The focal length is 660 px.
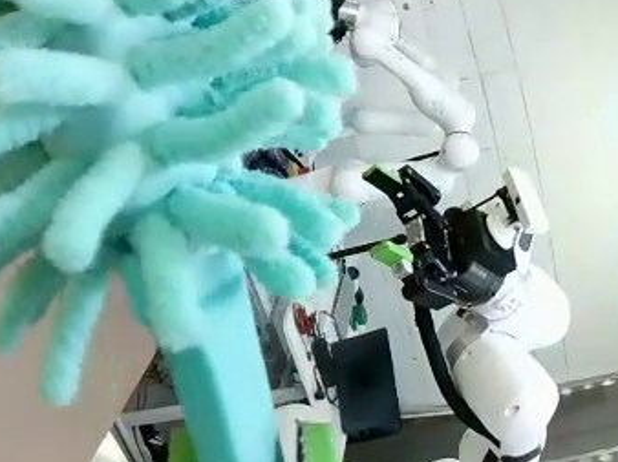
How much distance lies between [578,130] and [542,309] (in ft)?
9.217

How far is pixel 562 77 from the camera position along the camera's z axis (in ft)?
10.337

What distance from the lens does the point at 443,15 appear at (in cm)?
313.9

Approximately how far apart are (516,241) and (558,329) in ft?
0.555

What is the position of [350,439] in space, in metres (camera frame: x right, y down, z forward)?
(0.164, 0.789, 2.442)

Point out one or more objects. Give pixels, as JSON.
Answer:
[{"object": "teal duster", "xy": [114, 97]}]

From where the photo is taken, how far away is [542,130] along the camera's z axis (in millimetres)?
3289

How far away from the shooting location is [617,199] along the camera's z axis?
3.350 meters

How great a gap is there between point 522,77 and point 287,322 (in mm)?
1960

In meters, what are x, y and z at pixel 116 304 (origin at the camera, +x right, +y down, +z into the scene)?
(-0.277, 0.103, 0.925)

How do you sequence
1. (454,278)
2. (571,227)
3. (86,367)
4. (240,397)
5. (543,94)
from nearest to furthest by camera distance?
(240,397)
(454,278)
(86,367)
(543,94)
(571,227)

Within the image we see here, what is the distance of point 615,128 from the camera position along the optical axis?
10.478 feet

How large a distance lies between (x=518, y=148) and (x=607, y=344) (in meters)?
1.380

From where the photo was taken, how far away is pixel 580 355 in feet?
12.506

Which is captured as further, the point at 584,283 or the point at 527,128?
the point at 584,283

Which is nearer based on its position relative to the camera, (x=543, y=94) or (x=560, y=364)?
(x=543, y=94)

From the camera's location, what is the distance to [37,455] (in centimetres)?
67.6

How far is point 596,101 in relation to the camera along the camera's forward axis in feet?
10.357
